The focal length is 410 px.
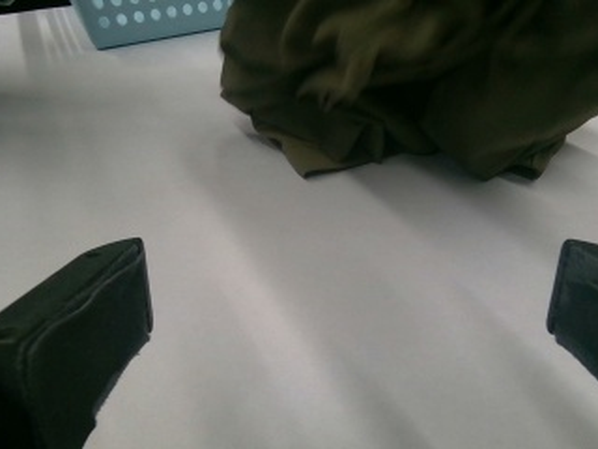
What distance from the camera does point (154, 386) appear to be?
0.466 feet

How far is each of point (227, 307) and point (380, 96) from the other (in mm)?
133

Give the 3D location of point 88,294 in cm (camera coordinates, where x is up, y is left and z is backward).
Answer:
(-1.2, 3.5, -6.9)

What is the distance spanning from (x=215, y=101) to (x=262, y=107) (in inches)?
3.14

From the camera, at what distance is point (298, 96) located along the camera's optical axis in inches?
8.53

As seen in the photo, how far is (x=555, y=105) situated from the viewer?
16.9 centimetres

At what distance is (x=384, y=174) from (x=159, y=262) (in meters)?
0.125

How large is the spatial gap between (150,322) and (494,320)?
126 millimetres

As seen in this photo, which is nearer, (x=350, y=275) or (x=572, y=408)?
(x=572, y=408)

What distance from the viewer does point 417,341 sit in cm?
14.9

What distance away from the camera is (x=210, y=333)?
156 millimetres

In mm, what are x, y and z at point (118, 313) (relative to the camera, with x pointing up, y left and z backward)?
(-17, 34, -77)

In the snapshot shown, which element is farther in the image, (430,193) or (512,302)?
(430,193)

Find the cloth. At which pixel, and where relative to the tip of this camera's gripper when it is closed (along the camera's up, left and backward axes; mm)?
(440, 75), offset (80, -57, -86)

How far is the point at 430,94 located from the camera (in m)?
0.209

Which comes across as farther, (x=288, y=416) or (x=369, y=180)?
(x=369, y=180)

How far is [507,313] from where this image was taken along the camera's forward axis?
156 mm

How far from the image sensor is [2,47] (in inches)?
14.93
